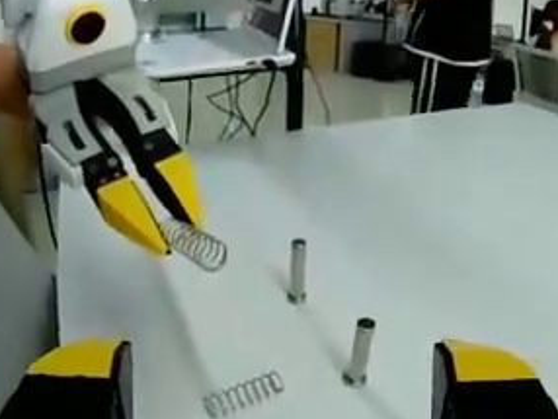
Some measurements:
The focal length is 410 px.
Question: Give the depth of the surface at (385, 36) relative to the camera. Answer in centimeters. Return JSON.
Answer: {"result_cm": 444.7}

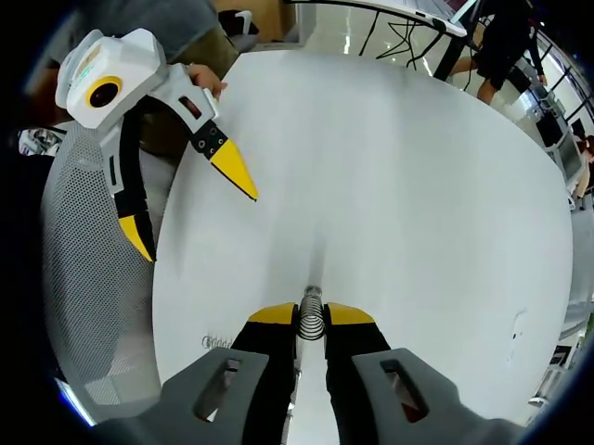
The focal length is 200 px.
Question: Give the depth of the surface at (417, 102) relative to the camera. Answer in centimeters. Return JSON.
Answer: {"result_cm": 23.3}

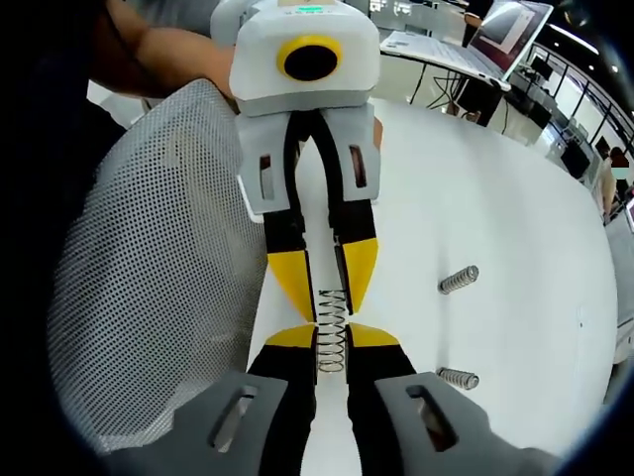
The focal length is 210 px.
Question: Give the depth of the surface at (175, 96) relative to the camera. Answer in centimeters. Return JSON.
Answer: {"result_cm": 11.0}

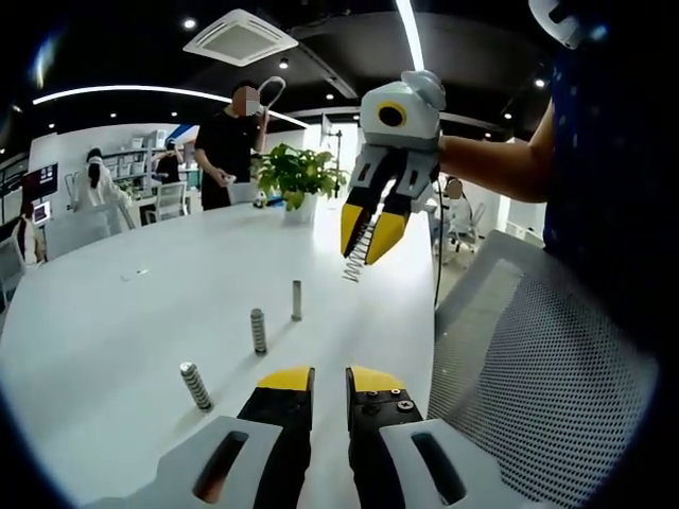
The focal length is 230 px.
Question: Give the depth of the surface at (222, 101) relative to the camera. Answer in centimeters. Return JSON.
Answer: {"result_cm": 333.5}

